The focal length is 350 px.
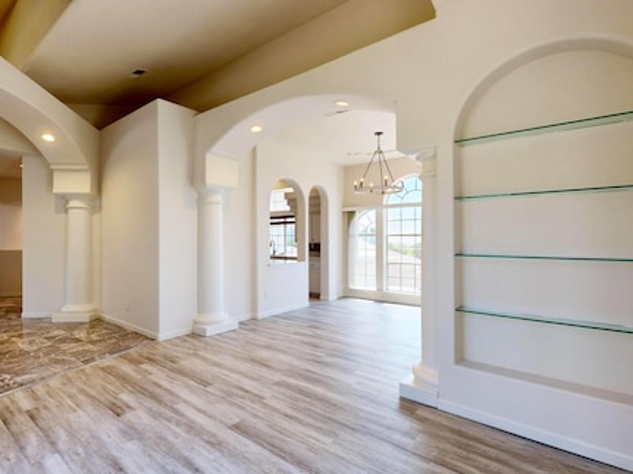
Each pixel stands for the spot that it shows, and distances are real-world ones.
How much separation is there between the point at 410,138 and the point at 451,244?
33.5 inches

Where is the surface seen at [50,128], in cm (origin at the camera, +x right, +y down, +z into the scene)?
(-336, -138, 395)

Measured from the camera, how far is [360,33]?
358 centimetres

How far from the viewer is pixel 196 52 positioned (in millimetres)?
4223

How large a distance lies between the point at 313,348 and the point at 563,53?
337 cm

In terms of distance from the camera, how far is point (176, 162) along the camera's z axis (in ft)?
14.3

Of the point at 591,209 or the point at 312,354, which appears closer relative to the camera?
the point at 591,209

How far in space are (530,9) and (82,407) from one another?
161 inches

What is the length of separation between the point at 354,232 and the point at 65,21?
6.47 m

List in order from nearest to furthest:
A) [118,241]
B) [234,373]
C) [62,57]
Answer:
1. [234,373]
2. [62,57]
3. [118,241]

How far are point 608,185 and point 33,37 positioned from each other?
557cm

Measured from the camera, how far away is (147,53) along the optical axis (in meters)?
4.08

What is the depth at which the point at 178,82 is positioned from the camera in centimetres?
506

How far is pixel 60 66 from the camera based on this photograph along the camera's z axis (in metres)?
4.06

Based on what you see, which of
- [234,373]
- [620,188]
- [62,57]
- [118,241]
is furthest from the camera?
[118,241]

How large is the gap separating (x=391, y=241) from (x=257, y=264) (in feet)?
11.3

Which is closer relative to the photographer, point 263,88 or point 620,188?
point 620,188

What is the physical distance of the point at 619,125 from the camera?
7.79ft

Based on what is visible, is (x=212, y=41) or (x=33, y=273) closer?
(x=212, y=41)

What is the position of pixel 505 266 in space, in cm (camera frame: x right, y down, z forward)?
(128, 20, 271)

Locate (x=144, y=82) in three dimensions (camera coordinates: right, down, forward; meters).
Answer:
(-2.58, -2.30, 4.88)

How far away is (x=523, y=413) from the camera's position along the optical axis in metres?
2.48

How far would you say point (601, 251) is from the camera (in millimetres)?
2409
